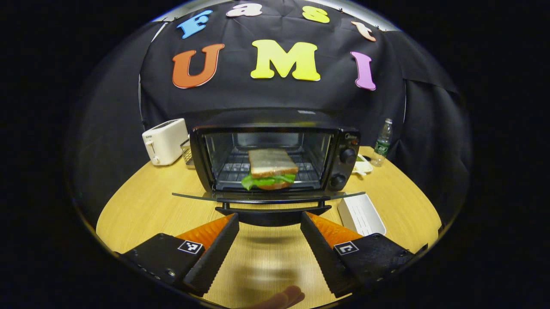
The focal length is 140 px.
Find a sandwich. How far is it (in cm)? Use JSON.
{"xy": [273, 168], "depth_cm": 25.9}
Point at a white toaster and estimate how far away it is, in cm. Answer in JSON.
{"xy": [165, 137], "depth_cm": 37.1}
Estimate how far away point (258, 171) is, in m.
0.25
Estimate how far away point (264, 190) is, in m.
0.27
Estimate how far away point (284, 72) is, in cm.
51.1
